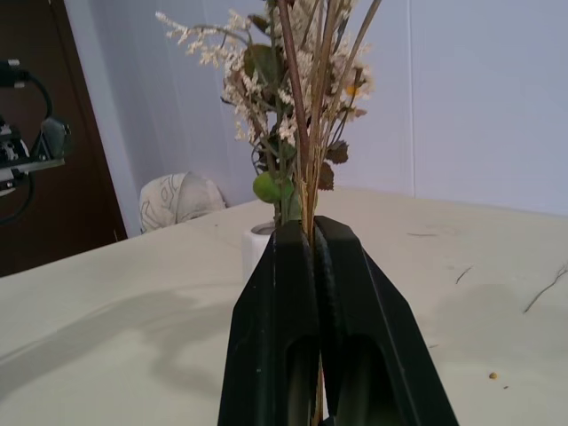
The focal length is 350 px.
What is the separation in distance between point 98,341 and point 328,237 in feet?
1.311

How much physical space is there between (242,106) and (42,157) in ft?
0.610

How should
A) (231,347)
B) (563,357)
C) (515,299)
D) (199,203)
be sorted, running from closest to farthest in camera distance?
(231,347)
(563,357)
(515,299)
(199,203)

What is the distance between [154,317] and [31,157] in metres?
0.225

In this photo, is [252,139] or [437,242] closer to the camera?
[252,139]

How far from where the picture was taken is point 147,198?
3.953ft

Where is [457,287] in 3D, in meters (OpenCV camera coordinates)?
(0.209, 0.088, 0.406)

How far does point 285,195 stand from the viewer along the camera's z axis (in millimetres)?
235

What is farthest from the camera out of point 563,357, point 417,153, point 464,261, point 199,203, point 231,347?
point 199,203

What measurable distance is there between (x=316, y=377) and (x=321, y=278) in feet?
0.063

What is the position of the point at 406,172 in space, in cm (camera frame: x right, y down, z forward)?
(28.1, -8.6, 76.8)

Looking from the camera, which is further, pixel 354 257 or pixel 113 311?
pixel 113 311

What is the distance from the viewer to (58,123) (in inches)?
10.00

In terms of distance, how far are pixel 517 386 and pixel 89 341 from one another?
1.362 feet

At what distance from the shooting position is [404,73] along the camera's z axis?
0.703 m

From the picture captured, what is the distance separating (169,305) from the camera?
1.453 ft

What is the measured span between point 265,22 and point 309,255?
0.186 metres

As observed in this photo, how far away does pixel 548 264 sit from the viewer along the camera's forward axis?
429mm

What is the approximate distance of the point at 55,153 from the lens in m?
0.266

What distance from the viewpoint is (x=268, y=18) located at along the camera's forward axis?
0.209 meters

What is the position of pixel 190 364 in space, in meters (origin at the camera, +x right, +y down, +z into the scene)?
(-0.085, 0.146, 0.334)

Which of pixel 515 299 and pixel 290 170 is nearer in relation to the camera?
pixel 290 170

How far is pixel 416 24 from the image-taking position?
2.144ft
